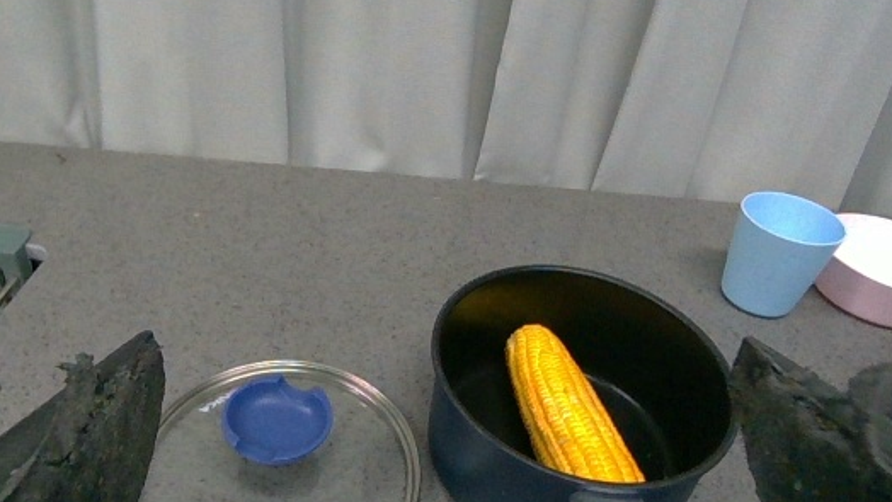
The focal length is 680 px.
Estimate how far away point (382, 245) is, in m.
0.613
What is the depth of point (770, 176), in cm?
69.1
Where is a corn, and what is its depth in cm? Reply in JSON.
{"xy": [567, 419], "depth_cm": 37.4}
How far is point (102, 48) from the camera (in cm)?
67.4
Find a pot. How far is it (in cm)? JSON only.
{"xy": [657, 371], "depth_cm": 43.4}
